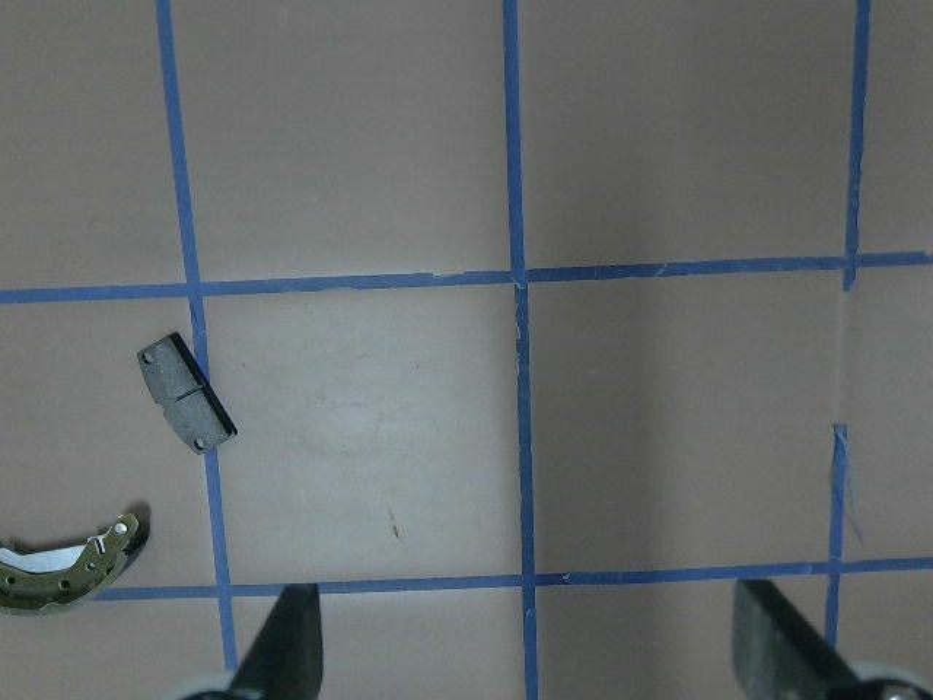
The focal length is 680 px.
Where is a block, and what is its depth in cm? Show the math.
Position in the image: (184, 395)
Endpoints: (153, 344), (216, 447)
Span in pixels = √((216 − 153)² + (447 − 344)²) = 121 px
True span ≈ 8.9 cm
Depth = focal length × true span / span in pixels = 680 × 8.9 / 121 = 50.0 cm
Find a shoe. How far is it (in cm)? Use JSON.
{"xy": [66, 570], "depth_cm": 51.3}
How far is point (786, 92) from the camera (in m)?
0.47
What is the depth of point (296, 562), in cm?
53.3
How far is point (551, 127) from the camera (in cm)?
48.0
